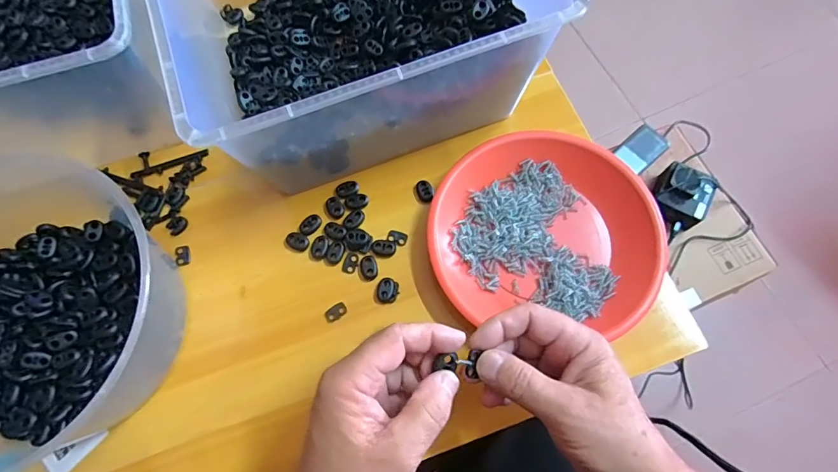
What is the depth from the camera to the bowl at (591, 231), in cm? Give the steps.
Edges: (427, 236), (666, 236)
Actual span across the line of sight ≈ 21.1 cm
Apparent span = 666 − 427 = 239 px
Focal length ≈ 450 px
Distance = focal length × actual span ÷ apparent span = 450 × 21.1 ÷ 239 = 39.7 cm
